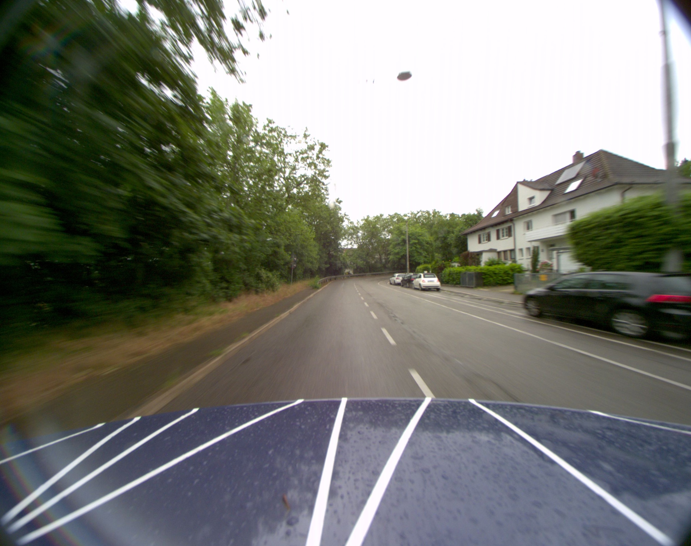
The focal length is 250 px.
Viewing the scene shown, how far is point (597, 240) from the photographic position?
9.26 meters

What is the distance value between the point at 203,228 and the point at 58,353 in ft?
10.9

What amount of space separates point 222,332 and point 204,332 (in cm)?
45

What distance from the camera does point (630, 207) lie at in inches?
333

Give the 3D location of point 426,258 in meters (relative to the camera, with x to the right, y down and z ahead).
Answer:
(15.30, -2.80, 47.14)

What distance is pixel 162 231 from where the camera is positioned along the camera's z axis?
524 centimetres

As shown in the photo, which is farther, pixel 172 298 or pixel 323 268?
pixel 323 268

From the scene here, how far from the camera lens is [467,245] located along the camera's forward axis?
4084cm

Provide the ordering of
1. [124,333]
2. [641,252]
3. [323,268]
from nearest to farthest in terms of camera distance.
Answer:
[124,333], [641,252], [323,268]

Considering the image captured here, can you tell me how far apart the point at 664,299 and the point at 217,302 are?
13166 millimetres

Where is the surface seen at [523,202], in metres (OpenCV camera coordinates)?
(19.37, -7.63, 27.11)

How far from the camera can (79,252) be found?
3.85 metres

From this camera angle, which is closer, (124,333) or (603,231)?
(124,333)

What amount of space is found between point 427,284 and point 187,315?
17004 millimetres

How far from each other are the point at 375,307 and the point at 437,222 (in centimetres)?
6803

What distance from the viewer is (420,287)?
68.1ft

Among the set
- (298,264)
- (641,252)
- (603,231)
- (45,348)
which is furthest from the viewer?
(298,264)

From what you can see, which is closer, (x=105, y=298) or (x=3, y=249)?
(x=3, y=249)

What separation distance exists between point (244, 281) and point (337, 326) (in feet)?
25.7

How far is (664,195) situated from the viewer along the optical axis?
747 centimetres

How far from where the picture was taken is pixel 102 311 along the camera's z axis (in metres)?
5.45

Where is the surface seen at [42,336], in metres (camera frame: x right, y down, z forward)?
(-6.07, 1.26, 4.95)

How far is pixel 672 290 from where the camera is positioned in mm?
4908
